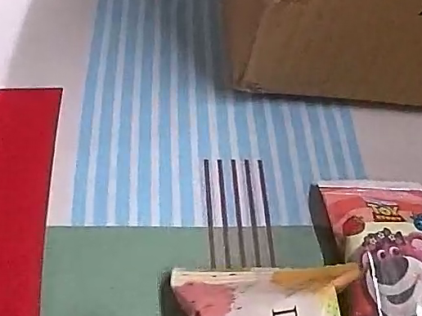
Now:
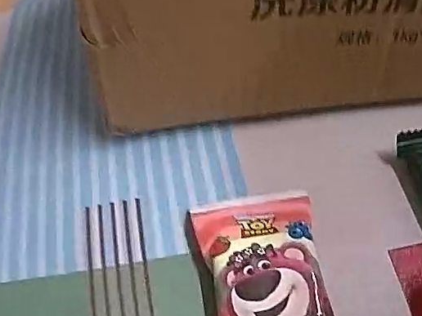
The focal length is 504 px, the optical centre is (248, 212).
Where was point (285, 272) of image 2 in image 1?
[412, 261]
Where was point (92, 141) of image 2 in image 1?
[210, 92]
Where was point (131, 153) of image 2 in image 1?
[251, 112]
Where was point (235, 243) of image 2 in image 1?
[368, 225]
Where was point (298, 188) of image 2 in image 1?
[411, 180]
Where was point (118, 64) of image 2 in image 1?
[282, 22]
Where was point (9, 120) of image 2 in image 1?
[113, 49]
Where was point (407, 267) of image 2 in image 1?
out of view
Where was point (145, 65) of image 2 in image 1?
[305, 30]
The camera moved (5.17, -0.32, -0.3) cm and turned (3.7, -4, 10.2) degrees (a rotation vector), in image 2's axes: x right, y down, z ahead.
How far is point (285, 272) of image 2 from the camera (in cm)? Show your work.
In image 1: (412, 261)
Lens distortion: too large to triangulate
Estimated depth ~ 14.5 cm
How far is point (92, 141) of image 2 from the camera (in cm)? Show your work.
In image 1: (210, 92)
Lens distortion: too large to triangulate
Estimated depth ~ 18.5 cm
